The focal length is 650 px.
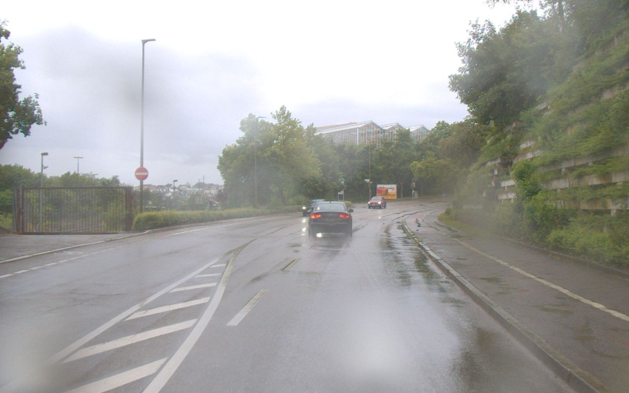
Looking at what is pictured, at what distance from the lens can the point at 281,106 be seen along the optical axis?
63655 millimetres

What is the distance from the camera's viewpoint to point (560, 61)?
2765 cm

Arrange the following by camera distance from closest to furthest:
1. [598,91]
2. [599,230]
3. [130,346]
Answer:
1. [130,346]
2. [599,230]
3. [598,91]

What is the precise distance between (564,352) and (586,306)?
8.14 ft

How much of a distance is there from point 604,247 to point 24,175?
59.1 feet

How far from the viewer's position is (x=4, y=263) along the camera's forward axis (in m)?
13.5

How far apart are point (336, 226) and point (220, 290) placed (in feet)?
48.6

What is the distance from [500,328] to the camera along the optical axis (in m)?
7.44

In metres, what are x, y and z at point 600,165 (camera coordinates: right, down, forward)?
(6.81, -0.70, 15.23)

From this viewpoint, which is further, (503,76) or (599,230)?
(503,76)

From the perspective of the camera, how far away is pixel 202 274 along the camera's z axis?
1248 centimetres

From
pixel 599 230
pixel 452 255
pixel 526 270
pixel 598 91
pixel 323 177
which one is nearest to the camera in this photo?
pixel 526 270

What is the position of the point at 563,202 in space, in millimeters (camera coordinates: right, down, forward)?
(6538, 148, 16881)

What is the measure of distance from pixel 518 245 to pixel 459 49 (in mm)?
19061

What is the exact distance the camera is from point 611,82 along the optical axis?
16.8 metres

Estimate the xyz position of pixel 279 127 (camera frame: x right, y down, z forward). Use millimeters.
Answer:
(-3411, -6353, 62577)

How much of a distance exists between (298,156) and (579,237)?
49253mm

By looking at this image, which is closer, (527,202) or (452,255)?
(452,255)

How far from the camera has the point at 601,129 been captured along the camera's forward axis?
15007 mm

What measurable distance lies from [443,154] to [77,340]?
47795 millimetres

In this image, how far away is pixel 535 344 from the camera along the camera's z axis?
643 cm

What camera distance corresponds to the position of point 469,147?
53.1 meters
